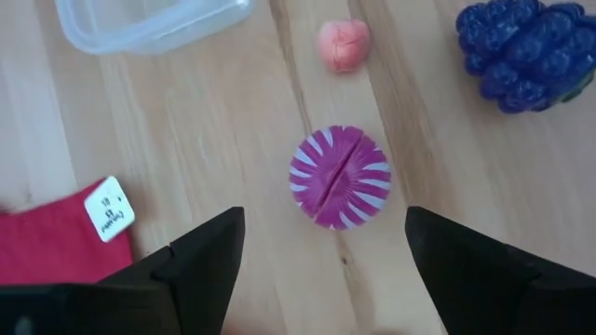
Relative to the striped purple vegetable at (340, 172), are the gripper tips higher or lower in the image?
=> The gripper tips are lower in the image.
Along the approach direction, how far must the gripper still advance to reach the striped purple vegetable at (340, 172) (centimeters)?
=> About 3.9 centimeters, forward only.
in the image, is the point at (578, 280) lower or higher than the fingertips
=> The point at (578, 280) is lower in the image.
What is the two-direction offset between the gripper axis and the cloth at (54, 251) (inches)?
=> Move 7.9 inches to the left and 3.3 inches down.
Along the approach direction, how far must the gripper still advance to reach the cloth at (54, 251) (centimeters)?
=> 9.8 centimeters more.
